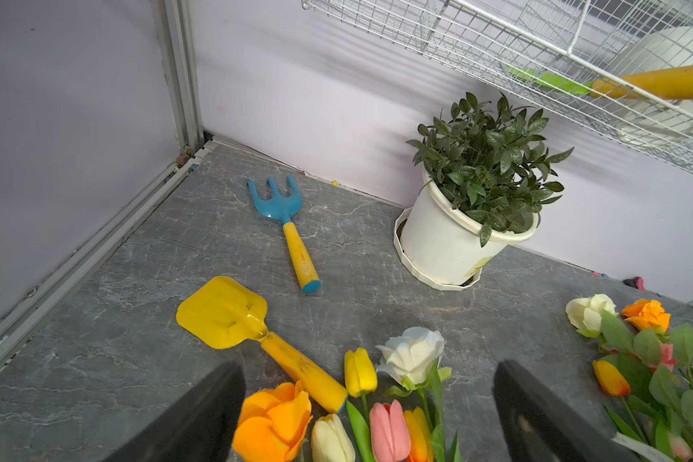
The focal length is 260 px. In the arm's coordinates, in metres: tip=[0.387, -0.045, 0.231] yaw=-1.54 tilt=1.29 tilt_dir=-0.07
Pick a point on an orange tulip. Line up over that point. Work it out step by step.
Orange tulip: pixel (276, 411)
Going straight down, the gripper lands at: (299, 450)
Gap right in the picture ≈ -0.023 m
Gap up in the picture ≈ 0.021 m
Picture right, in the arm's axes = (cos(yaw), sin(yaw)) = (cos(-1.54), sin(-1.54)) = (0.031, -1.000)
Picture up, in the arm's axes = (-sin(yaw), cos(yaw)) = (1.000, 0.031)
Move = gap right × picture right + gap up × picture up = -0.023 × (0.031, -1.000) + 0.021 × (1.000, 0.031) = (0.020, 0.024) m
Target = tip + move = (0.387, -0.045) + (0.020, 0.024) = (0.407, -0.021) m
Length of the move = √(0.020² + 0.024²) = 0.031 m
Lined up before moving (within 0.02 m)? 0.031 ≥ 0.02, so no
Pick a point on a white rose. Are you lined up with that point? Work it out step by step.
White rose: pixel (411, 352)
Going straight down, the gripper lands at: (299, 450)
Gap right in the picture ≈ 0.101 m
Gap up in the picture ≈ 0.076 m
Picture right, in the arm's axes = (cos(yaw), sin(yaw)) = (cos(-1.54), sin(-1.54)) = (0.031, -1.000)
Picture up, in the arm's axes = (-sin(yaw), cos(yaw)) = (1.000, 0.031)
Move = gap right × picture right + gap up × picture up = 0.101 × (0.031, -1.000) + 0.076 × (1.000, 0.031) = (0.079, -0.099) m
Target = tip + move = (0.387, -0.045) + (0.079, -0.099) = (0.466, -0.144) m
Length of the move = √(0.079² + (-0.099)²) = 0.127 m
Lined up (within 0.02 m)? 0.127 ≥ 0.02, so no
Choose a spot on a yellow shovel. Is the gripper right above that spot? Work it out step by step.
Yellow shovel: pixel (224, 312)
Going straight down, the gripper lands at: (299, 450)
Gap right in the picture ≈ -0.095 m
Gap up in the picture ≈ 0.107 m
Picture right, in the arm's axes = (cos(yaw), sin(yaw)) = (cos(-1.54), sin(-1.54)) = (0.031, -1.000)
Picture up, in the arm's axes = (-sin(yaw), cos(yaw)) = (1.000, 0.031)
Move = gap right × picture right + gap up × picture up = -0.095 × (0.031, -1.000) + 0.107 × (1.000, 0.031) = (0.104, 0.098) m
Target = tip + move = (0.387, -0.045) + (0.104, 0.098) = (0.491, 0.053) m
Length of the move = √(0.104² + 0.098²) = 0.143 m
Lined up (within 0.02 m)? 0.143 ≥ 0.02, so no
